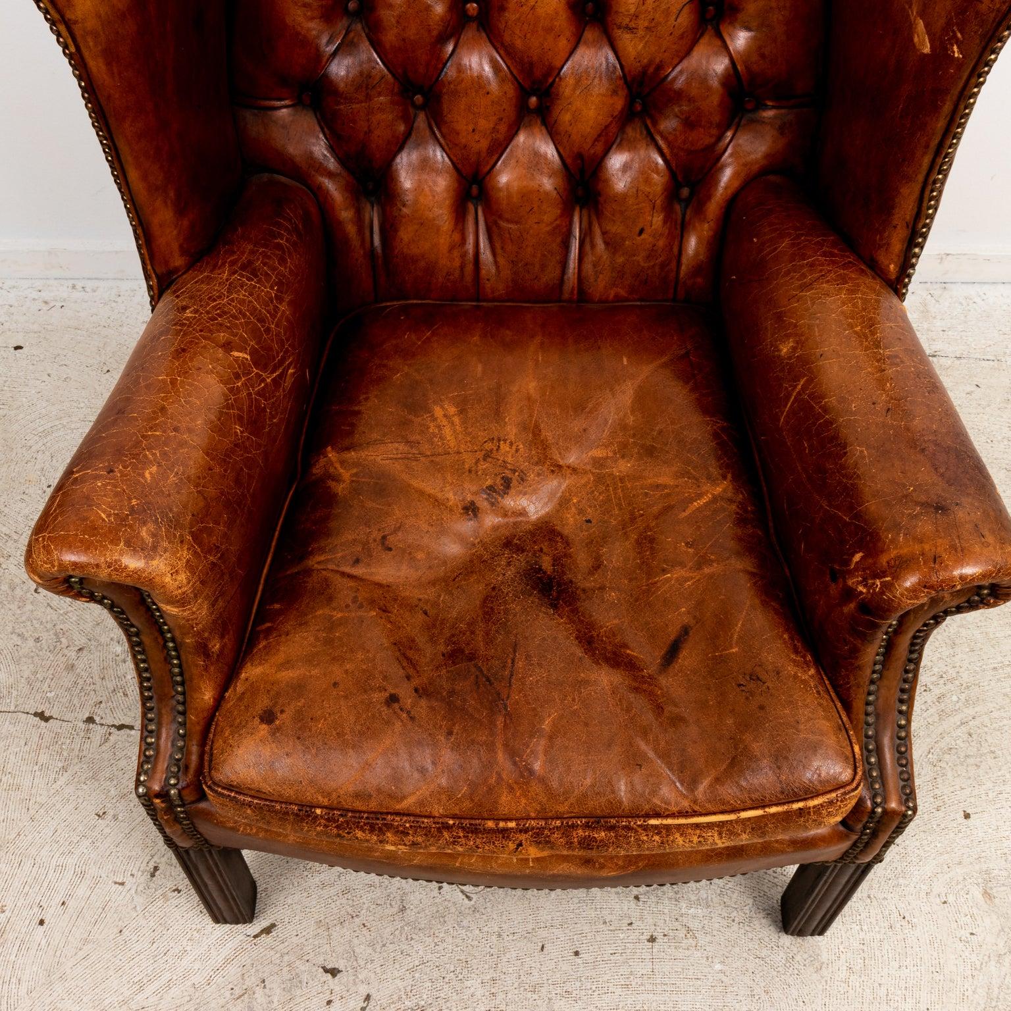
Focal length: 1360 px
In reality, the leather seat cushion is 1.8 ft wide.
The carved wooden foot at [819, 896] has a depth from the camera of 4.4 ft.
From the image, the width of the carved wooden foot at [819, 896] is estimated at 0.2 ft.
